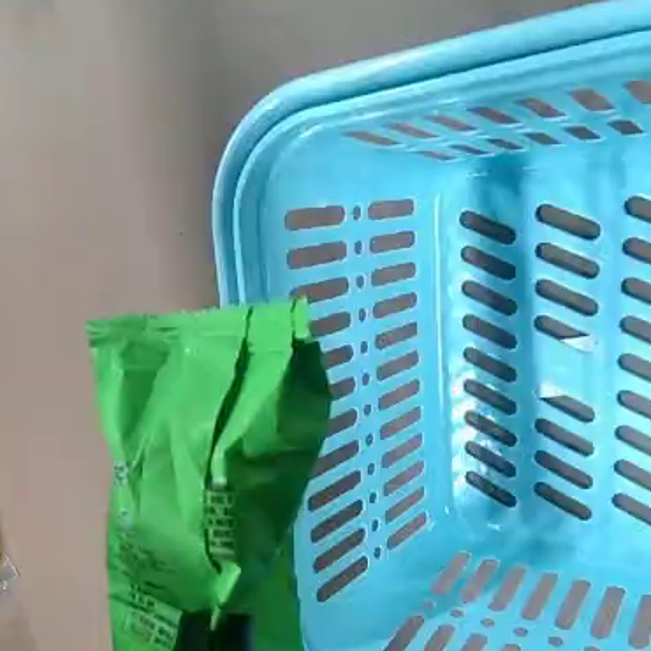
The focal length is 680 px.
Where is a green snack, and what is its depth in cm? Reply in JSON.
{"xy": [213, 396], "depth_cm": 14.2}
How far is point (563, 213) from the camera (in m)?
0.390
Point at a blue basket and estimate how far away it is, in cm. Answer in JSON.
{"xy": [542, 224], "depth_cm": 39.9}
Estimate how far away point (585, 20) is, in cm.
21.3
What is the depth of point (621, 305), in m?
0.386
